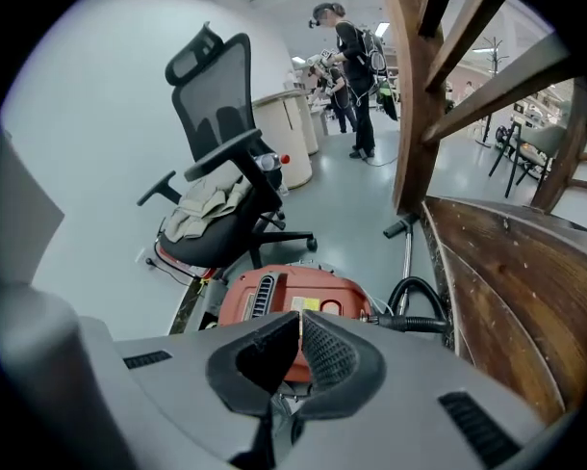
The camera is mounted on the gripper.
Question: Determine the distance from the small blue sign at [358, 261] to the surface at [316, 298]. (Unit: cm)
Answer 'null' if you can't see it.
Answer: null

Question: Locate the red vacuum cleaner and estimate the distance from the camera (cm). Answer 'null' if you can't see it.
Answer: [342, 294], 24.0 cm

